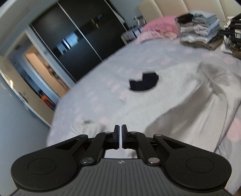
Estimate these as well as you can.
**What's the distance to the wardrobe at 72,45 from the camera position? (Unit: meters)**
Roughly 2.01 meters

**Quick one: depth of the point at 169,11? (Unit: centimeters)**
Roughly 101 centimeters

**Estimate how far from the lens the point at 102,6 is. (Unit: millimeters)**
Roughly 1817 millimeters

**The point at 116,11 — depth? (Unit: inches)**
Roughly 79 inches

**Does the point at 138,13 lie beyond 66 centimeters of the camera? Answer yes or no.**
Yes

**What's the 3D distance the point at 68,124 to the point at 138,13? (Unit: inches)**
Roughly 85 inches

